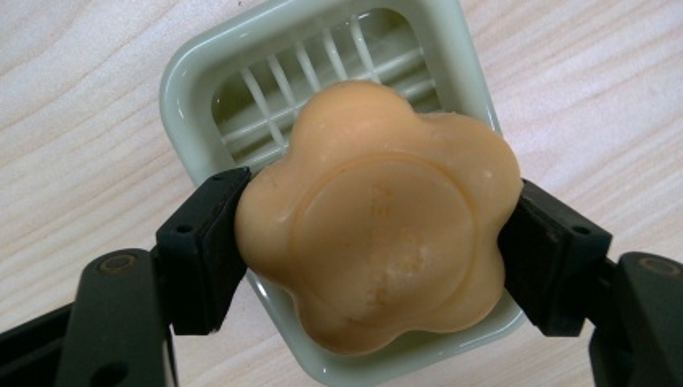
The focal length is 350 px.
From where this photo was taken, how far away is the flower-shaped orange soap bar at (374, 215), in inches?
2.9
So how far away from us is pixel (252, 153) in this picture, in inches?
4.7
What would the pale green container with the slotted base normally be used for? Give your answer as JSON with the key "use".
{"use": "holding a bar of soap and letting water drain away"}
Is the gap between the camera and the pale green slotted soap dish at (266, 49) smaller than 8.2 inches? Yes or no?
yes
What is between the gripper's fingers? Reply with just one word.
Soap
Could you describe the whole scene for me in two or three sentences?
A black two-fingered gripper has its fingers on either side of an orange, flower-shaped bar of soap with a round recess in its face. Beneath the soap is a pale green dish with a slotted base. The dish rests on a light surface with a wood-grain pattern.
